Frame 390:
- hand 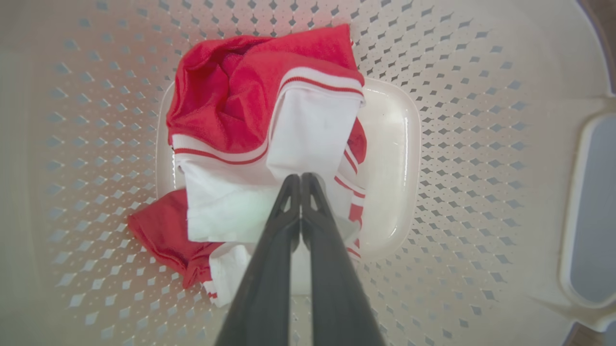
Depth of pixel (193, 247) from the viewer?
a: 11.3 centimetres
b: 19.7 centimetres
b: 19.7 centimetres
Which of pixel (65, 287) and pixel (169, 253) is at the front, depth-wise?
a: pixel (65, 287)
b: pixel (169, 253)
a: pixel (65, 287)
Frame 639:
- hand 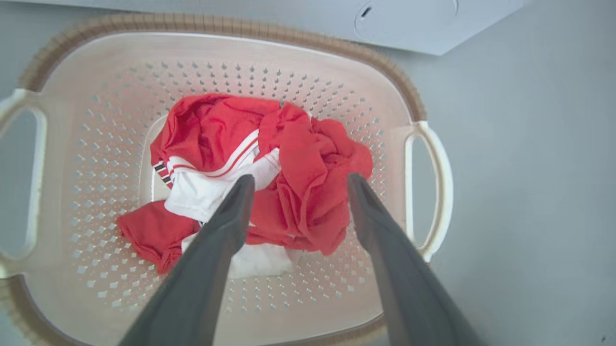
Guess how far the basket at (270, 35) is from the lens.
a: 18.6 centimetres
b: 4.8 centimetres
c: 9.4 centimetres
a: 18.6 centimetres
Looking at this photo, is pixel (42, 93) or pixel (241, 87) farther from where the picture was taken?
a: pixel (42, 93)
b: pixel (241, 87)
b: pixel (241, 87)
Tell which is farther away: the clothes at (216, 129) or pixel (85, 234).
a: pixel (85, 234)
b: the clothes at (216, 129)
b: the clothes at (216, 129)
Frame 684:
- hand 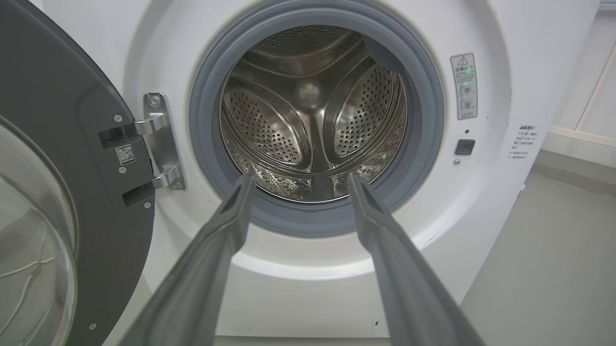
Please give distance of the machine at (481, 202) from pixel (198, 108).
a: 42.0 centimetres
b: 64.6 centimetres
a: 42.0 centimetres
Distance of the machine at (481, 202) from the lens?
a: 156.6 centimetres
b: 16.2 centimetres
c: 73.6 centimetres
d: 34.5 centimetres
d: 34.5 centimetres
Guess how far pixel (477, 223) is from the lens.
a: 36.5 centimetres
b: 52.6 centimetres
a: 36.5 centimetres
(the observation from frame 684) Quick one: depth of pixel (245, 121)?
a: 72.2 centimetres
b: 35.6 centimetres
a: 72.2 centimetres
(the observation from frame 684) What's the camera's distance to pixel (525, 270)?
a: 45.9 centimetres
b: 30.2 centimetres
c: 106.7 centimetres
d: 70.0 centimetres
d: 70.0 centimetres
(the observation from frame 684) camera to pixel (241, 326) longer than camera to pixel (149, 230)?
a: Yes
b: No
a: Yes
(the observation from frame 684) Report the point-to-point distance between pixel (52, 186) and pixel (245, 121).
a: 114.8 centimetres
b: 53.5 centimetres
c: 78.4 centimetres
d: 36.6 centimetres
b: 53.5 centimetres
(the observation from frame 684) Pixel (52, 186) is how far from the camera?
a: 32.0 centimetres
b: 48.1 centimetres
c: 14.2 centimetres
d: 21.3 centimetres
d: 21.3 centimetres
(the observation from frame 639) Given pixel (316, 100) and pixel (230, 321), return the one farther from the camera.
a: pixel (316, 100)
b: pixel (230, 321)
a: pixel (316, 100)
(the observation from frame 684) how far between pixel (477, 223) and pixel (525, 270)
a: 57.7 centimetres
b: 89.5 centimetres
a: 57.7 centimetres
